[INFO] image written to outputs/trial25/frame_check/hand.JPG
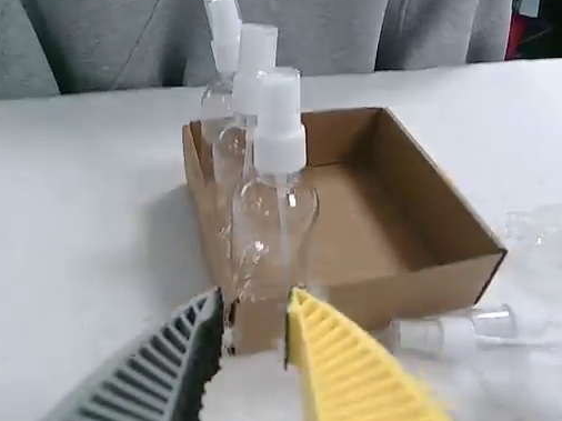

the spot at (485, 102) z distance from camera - 48.6 centimetres
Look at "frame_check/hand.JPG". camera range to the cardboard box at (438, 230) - 33.5 centimetres
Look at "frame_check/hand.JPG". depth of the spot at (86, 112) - 43.8 centimetres
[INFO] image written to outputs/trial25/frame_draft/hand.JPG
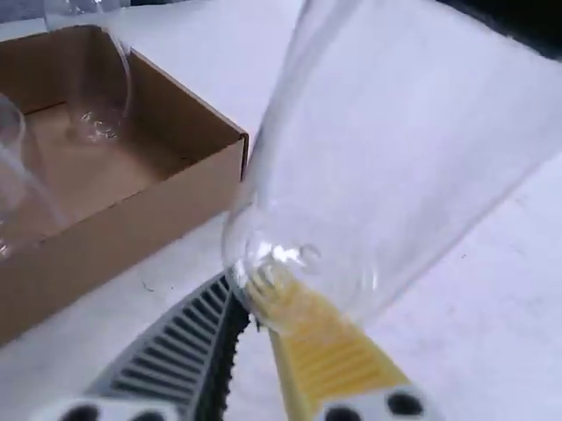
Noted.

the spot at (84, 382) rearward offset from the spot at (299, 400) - 10.6 centimetres
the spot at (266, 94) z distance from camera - 43.2 centimetres
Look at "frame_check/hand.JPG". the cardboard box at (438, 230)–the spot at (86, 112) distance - 31.2 centimetres
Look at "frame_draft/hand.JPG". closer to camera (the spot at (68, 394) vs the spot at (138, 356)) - The spot at (138, 356)
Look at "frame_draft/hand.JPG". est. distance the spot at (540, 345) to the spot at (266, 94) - 33.3 centimetres
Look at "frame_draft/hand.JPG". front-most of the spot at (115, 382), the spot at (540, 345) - The spot at (115, 382)
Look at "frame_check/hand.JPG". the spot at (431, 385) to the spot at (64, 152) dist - 31.3 centimetres
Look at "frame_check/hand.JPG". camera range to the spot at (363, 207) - 36.7 centimetres
